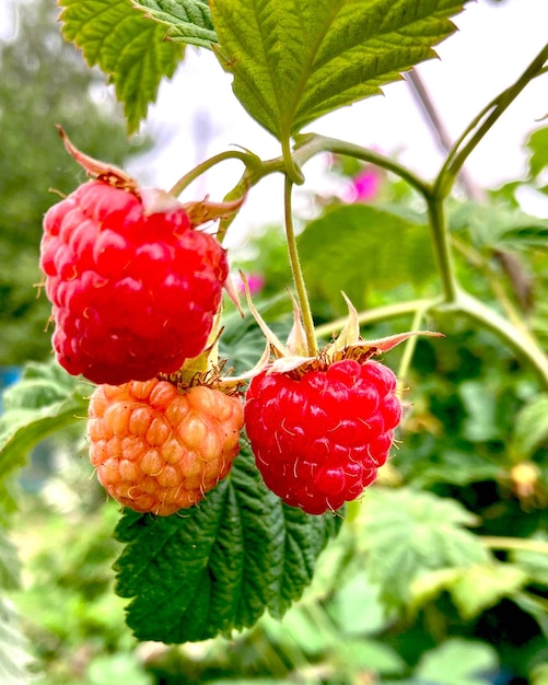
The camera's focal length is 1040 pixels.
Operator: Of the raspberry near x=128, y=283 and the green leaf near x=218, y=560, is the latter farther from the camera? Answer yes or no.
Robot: yes
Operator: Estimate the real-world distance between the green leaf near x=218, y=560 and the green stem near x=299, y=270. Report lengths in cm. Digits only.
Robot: 4.2
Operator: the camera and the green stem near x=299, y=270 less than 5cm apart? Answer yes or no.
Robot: no
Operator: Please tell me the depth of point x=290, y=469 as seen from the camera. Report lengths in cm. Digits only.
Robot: 12.1
